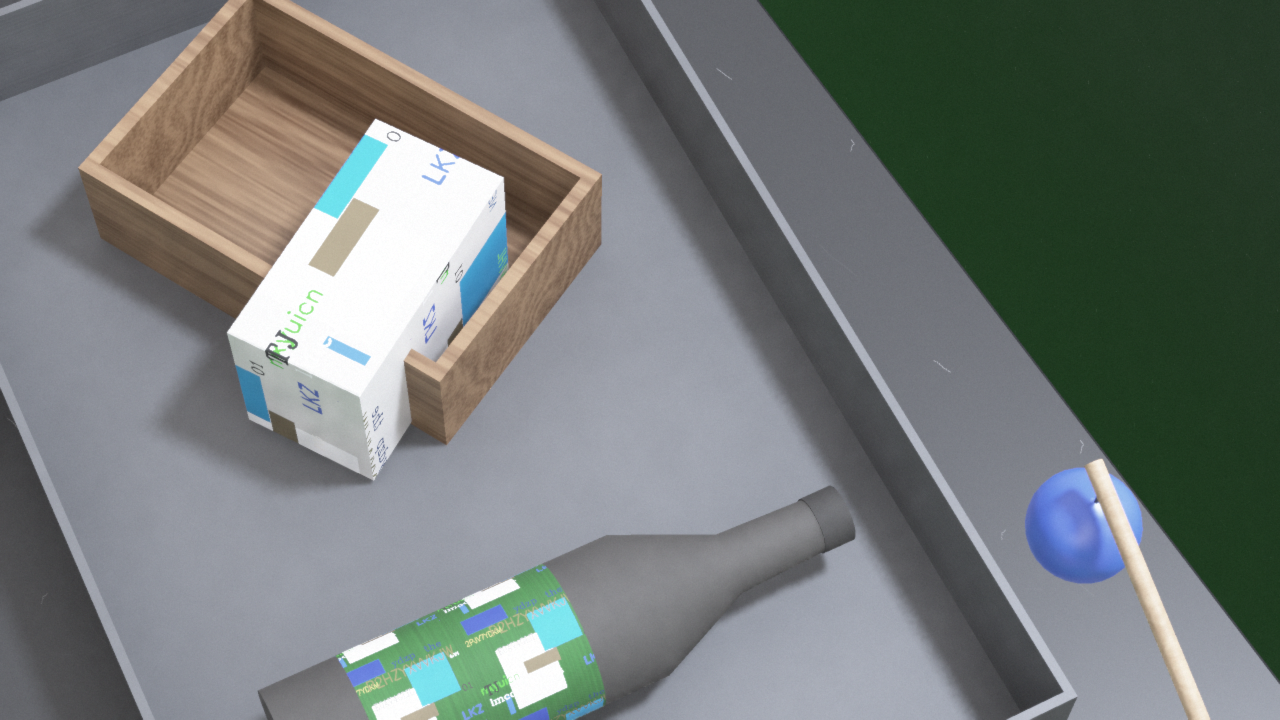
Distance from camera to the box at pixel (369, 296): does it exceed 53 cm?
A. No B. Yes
B

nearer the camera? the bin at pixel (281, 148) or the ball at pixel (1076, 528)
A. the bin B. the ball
B

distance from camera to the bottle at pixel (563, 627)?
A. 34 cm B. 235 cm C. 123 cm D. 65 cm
C

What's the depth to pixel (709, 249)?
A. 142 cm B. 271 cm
A

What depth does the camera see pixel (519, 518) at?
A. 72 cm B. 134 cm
B

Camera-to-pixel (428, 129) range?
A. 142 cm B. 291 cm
A

